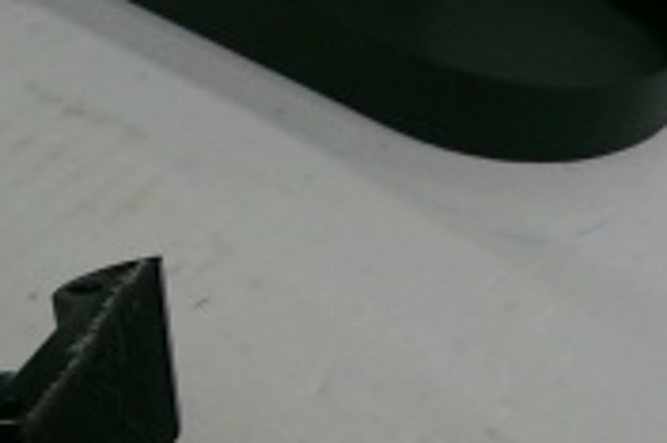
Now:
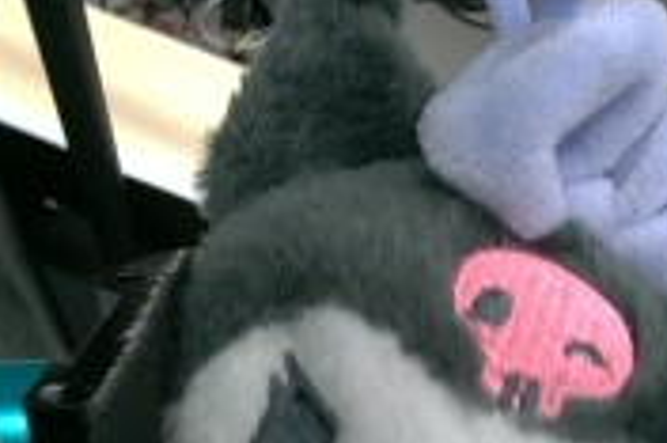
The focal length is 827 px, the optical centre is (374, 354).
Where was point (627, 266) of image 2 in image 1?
out of view
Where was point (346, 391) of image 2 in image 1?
out of view
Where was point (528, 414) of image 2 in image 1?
out of view
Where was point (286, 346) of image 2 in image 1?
out of view
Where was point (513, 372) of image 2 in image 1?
out of view
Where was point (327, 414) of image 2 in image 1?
out of view
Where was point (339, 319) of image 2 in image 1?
out of view
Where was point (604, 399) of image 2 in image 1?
out of view
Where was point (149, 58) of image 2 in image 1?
out of view
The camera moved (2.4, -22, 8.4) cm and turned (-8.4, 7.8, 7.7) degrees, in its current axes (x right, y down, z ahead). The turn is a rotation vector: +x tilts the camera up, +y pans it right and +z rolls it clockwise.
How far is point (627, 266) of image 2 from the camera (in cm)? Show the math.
Same point in image 1: out of view, so can't triangulate
Estimated depth ~ 9.2 cm
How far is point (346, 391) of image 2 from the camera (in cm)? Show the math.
Same point in image 1: out of view, so can't triangulate
Estimated depth ~ 8.3 cm
